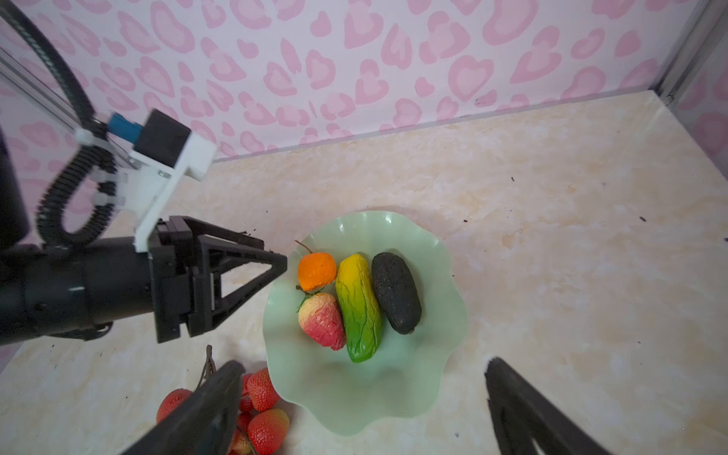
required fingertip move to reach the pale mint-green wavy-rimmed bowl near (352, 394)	Left by 0.7 cm / down by 17.1 cm / forward by 9.9 cm
